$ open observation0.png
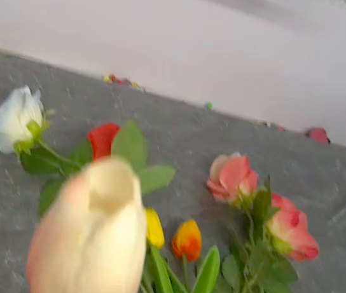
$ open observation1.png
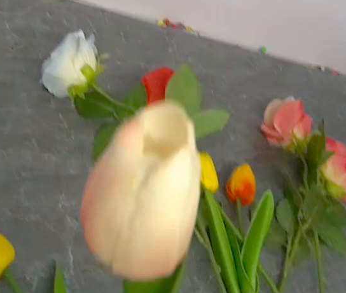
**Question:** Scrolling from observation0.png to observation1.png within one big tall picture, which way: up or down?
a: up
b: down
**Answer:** b

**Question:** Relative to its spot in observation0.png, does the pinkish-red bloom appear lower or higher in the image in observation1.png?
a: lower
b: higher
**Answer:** b

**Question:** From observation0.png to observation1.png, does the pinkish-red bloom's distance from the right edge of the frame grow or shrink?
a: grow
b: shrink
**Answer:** b

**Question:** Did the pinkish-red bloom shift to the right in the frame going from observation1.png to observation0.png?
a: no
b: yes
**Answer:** a

